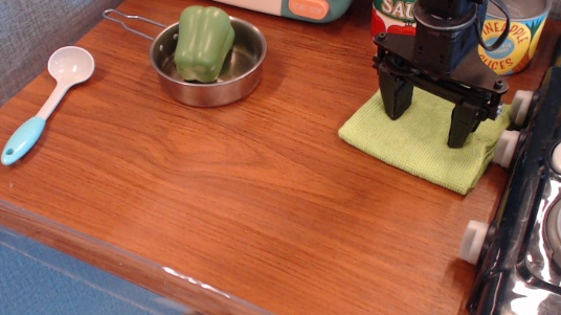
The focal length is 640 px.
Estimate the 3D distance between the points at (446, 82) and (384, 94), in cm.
5.0
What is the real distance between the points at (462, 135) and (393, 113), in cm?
6.1
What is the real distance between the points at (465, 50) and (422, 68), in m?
0.031
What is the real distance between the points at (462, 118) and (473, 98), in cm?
1.7
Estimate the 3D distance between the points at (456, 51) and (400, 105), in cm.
8.3
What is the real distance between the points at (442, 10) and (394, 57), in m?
0.073
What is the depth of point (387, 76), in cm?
47.4
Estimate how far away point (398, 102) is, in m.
0.495
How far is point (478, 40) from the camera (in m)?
0.451
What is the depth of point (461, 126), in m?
0.455
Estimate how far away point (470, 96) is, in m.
0.442
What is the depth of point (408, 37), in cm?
46.8
